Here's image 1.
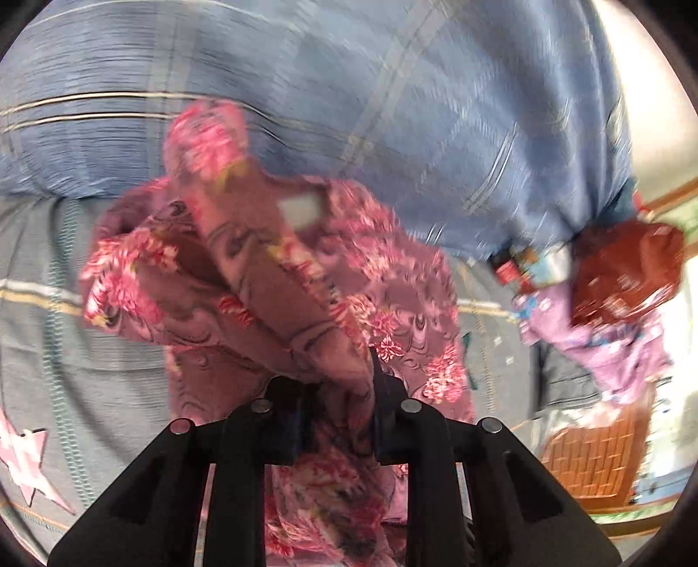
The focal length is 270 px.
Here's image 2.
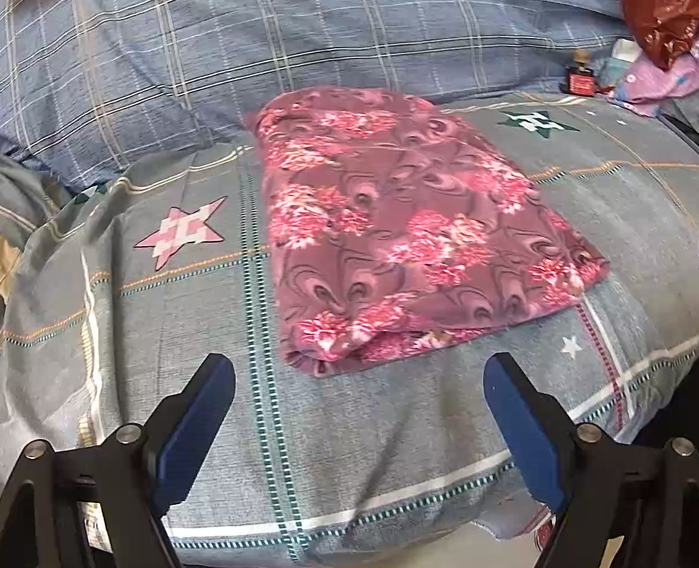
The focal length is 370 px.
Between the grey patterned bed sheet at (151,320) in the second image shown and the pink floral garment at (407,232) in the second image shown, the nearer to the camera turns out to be the pink floral garment.
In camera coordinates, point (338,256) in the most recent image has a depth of 23.1cm.
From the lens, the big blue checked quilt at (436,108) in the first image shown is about 16.1cm away.
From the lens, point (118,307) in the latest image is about 31.5cm away.
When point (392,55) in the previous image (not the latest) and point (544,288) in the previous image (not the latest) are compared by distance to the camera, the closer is point (392,55) in the previous image (not the latest).
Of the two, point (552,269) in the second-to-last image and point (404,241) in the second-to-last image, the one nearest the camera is point (404,241) in the second-to-last image.
